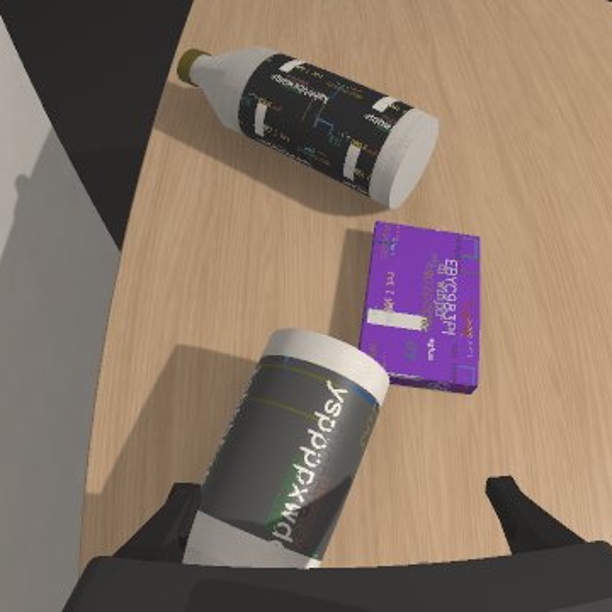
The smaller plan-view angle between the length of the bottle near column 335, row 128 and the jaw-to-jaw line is 35°.
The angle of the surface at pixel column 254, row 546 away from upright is 81°.
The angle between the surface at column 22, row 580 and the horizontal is 90°.
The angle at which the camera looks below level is 62°.
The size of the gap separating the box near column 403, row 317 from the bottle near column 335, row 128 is 0.011 meters.
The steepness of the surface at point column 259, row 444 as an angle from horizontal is 18°.
